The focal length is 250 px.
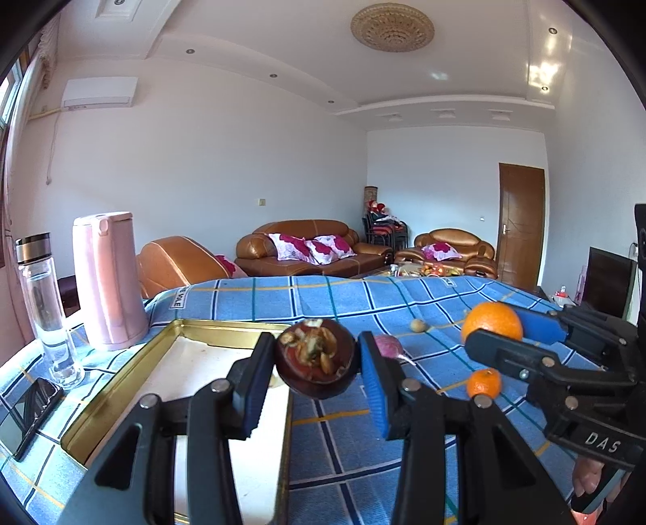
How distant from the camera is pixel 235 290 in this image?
1.576ft

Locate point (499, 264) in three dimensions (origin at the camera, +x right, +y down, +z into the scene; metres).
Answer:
(3.147, -0.205, 3.381)

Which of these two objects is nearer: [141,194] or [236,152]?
[141,194]

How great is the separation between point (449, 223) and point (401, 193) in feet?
3.53

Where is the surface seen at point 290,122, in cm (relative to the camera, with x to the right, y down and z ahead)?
(-35.8, -218.1, 301.0)

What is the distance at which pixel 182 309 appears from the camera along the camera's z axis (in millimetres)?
426

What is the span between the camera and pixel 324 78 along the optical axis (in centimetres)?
254.2

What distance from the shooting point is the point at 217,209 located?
2525 mm

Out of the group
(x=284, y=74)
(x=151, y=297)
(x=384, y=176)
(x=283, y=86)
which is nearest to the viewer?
(x=151, y=297)

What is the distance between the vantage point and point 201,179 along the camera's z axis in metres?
2.29

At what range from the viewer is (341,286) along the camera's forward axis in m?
0.51

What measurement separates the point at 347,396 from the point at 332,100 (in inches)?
163.37

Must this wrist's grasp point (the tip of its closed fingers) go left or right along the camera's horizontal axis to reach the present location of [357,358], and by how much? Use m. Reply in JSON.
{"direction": "right", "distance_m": 0.019}

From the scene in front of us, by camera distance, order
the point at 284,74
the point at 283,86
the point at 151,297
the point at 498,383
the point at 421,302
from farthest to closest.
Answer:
the point at 283,86 → the point at 284,74 → the point at 151,297 → the point at 421,302 → the point at 498,383

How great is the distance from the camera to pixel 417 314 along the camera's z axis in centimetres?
47.4

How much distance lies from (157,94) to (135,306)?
8.568ft

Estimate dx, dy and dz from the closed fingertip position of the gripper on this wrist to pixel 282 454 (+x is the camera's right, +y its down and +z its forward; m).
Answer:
(-0.023, 0.092, 0.011)

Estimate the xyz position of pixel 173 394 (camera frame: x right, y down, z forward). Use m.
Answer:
(-0.172, 0.143, 0.238)

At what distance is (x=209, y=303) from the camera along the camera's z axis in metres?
0.45

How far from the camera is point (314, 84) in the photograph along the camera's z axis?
269.6 cm

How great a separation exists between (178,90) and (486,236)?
485.1cm

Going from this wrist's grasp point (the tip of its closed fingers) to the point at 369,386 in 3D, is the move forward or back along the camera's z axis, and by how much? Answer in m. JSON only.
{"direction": "back", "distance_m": 0.041}

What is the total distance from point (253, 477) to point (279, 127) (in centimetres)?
352.5

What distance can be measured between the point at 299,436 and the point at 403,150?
4.91 m

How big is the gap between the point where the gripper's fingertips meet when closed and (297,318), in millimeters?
328

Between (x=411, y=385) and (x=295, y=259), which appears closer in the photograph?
(x=411, y=385)

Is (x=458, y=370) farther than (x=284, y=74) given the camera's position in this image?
No
